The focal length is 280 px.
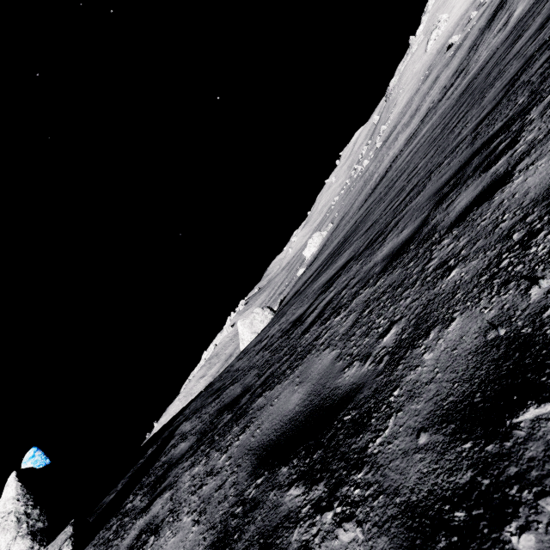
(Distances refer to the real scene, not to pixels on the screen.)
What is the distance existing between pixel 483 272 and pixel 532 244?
248mm

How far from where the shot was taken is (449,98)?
23.3 m

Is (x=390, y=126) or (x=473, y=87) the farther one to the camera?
(x=390, y=126)

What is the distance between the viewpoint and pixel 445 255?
6.96 ft

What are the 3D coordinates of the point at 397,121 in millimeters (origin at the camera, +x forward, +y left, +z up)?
(70875, -31562, 39535)

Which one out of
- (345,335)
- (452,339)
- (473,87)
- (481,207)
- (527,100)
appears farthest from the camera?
(473,87)

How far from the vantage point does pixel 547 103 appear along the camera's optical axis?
2668 millimetres

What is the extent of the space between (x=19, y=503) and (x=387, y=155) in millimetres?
51131

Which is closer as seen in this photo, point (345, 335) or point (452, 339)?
point (452, 339)

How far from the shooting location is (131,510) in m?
5.10

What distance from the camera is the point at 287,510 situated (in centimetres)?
142

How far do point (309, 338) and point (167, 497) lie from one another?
287cm

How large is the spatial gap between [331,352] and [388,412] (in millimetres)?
1471

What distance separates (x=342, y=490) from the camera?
119cm

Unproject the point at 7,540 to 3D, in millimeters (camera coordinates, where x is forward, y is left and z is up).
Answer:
(6391, 6221, -6161)

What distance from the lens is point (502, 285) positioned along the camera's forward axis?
1301 mm

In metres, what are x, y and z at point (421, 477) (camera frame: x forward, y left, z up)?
(0.92, -0.49, -0.67)

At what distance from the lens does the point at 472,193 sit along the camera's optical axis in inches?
104

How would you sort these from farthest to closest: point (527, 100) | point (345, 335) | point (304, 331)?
point (304, 331), point (527, 100), point (345, 335)

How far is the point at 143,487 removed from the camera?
574 centimetres

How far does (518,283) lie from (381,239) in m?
4.13

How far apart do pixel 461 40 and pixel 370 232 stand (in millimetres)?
68279

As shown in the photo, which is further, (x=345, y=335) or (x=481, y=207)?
(x=345, y=335)
